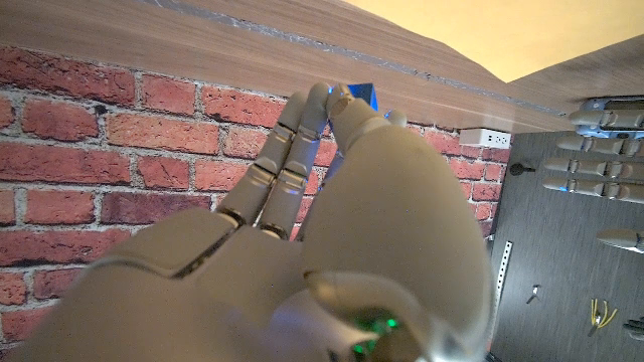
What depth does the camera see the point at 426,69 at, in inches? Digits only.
11.8

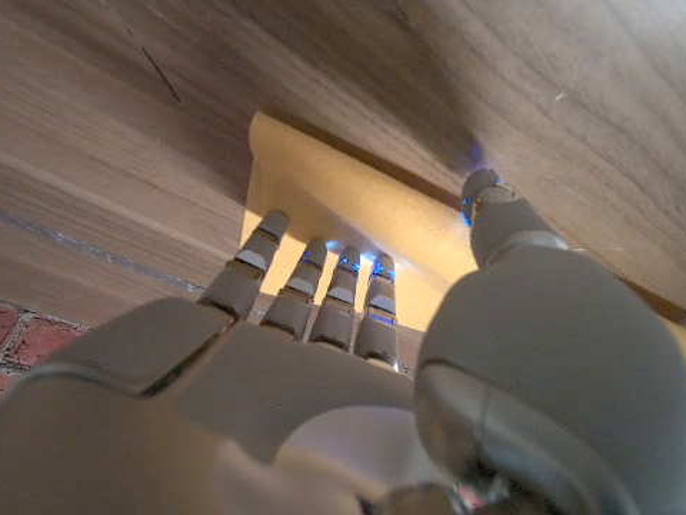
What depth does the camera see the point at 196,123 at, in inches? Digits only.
6.0

